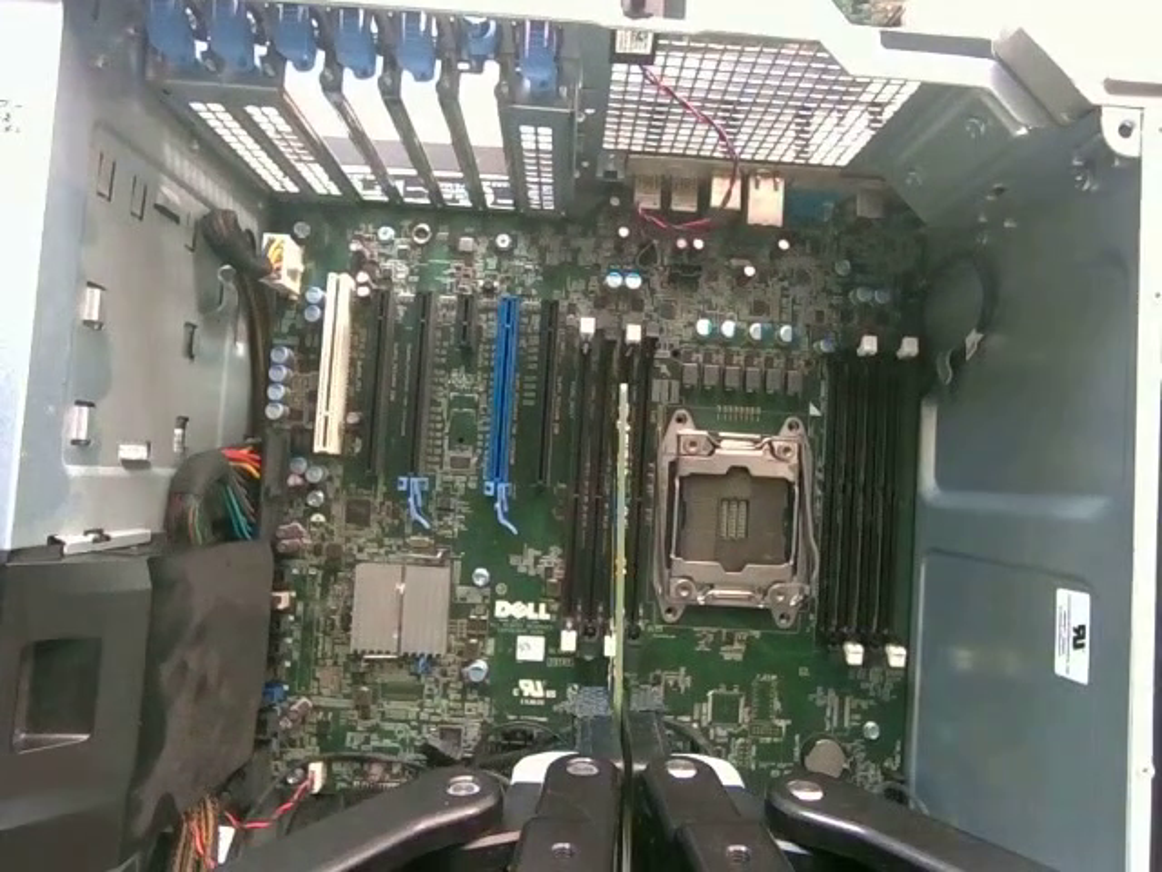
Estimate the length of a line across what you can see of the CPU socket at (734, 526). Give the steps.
Real size ≈ 8.3 cm
Opposite edges: (731, 605), (738, 435)
Size in the image = √((738 − 731)² + (605 − 435)²) = 170 px
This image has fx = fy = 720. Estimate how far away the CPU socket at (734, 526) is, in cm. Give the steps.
Distance from the camera = focal length × real size ÷ size in the image = 720 × 8.3 ÷ 170 = 35.2 cm
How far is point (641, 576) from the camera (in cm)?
34.9
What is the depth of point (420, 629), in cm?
34.0
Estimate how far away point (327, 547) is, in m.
0.35
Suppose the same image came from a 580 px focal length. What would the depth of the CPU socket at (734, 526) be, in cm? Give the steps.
Distance from the camera = focal length × real size ÷ size in the image = 580 × 8.3 ÷ 170 = 28.3 cm
